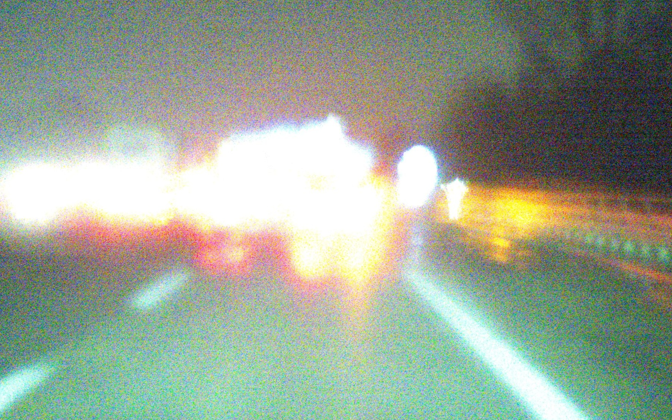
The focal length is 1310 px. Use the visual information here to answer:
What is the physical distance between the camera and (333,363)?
11.2m

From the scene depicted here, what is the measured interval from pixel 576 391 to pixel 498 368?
1.21 m

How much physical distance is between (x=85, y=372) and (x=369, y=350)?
2.94 meters

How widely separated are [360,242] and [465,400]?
78.1ft

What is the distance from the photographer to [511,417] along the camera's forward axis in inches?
346

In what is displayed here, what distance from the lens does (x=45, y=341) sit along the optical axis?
12.4 metres

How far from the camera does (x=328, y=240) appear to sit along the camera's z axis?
33227mm

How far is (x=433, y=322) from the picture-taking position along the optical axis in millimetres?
14627

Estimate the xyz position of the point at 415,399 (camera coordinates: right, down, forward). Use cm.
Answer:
(58, 135, 943)

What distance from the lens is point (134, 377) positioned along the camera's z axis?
1020 cm

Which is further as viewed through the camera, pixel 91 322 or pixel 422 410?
pixel 91 322

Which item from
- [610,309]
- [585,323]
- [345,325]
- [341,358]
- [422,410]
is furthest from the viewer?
[610,309]

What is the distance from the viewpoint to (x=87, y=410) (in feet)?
29.0

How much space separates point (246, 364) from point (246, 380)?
0.95 meters

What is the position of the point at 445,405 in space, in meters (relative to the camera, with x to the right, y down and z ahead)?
(0.77, 1.36, 9.17)

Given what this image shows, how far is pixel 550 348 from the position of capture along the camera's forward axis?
12.1 meters

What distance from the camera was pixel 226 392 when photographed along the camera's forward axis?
9514 mm

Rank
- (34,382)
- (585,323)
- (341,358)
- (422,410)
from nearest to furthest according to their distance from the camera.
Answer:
(422,410), (34,382), (341,358), (585,323)

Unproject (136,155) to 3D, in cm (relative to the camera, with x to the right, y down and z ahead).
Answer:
(-848, -230, 5561)

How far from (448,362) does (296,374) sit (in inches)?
60.5

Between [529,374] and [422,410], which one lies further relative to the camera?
[529,374]

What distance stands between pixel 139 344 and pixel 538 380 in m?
3.92
